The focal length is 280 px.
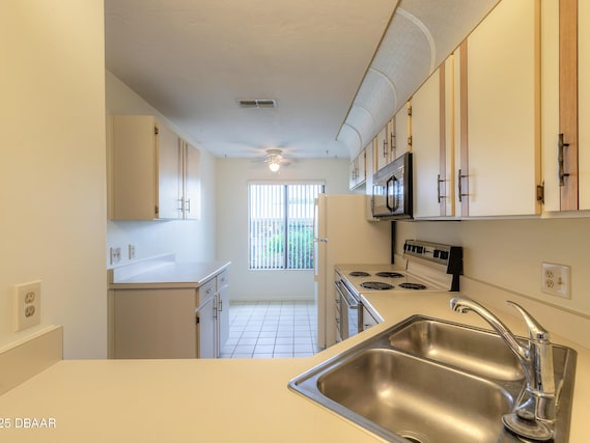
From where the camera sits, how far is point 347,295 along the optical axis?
86.9 inches

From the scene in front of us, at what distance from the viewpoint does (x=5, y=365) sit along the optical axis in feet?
2.43

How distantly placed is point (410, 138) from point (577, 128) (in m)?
1.11

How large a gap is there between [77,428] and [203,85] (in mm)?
2270

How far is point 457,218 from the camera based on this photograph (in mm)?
1285

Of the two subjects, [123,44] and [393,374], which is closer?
[393,374]

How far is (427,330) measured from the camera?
4.19 feet

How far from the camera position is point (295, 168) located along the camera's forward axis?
4.90 m

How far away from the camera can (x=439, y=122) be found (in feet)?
4.58

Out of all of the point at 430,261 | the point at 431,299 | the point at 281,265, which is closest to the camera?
the point at 431,299

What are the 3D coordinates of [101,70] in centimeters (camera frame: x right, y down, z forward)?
(-75, -59, 113)

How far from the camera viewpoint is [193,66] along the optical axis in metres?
2.01

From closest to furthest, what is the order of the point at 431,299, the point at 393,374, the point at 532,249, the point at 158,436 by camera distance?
the point at 158,436 → the point at 393,374 → the point at 532,249 → the point at 431,299

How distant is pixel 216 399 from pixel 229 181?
4.46 meters

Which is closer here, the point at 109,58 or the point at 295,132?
the point at 109,58

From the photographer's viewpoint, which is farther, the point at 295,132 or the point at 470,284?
the point at 295,132

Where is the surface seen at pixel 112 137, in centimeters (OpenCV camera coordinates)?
(-137, -63, 217)

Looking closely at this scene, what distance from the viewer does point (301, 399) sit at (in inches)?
27.5

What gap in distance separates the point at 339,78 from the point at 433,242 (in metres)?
1.45

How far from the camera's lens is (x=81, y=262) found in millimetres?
1027

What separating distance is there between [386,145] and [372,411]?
1865 millimetres

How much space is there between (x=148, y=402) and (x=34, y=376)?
0.39m

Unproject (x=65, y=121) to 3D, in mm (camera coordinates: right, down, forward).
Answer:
(-754, -328, 958)
